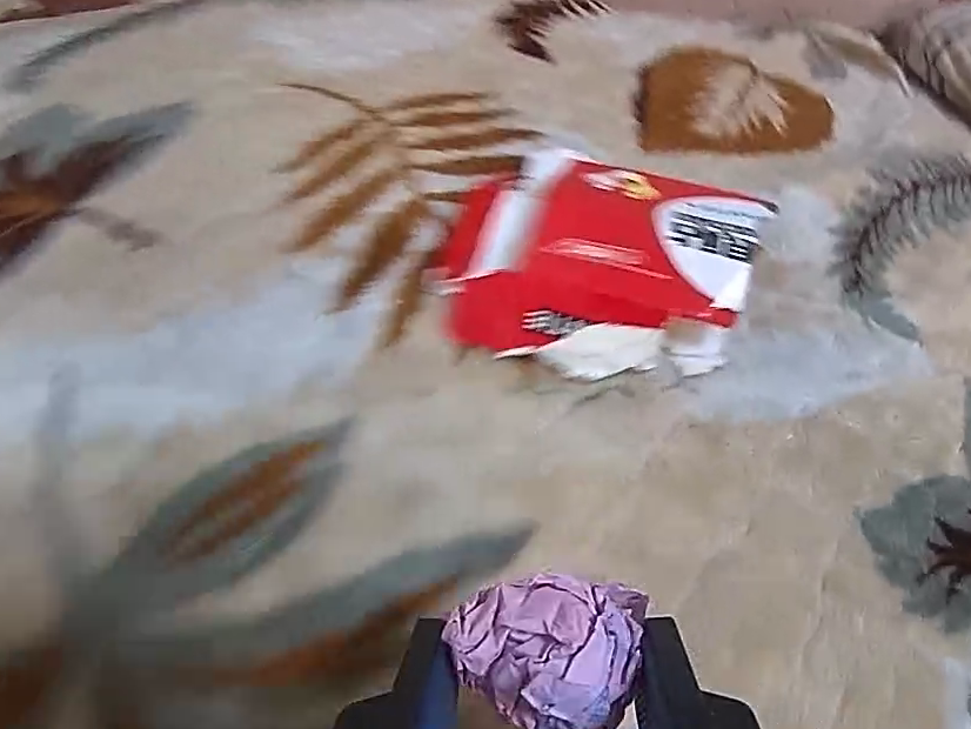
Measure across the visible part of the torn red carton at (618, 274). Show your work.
Physical size ≈ 8.5 cm
Endpoints: (447, 233), (744, 304)
Size in the image = √((744 - 447)² + (304 - 233)²) = 305 px
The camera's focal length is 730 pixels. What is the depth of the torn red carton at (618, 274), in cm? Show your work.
Distance from the camera = focal length × physical size / size in the image = 730 × 8.5 / 305 = 20.3 cm
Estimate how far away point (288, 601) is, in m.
0.137
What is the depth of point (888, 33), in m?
0.471
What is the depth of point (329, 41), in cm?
27.1
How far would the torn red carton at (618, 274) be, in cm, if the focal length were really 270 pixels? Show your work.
Distance from the camera = focal length × physical size / size in the image = 270 × 8.5 / 305 = 7.5 cm
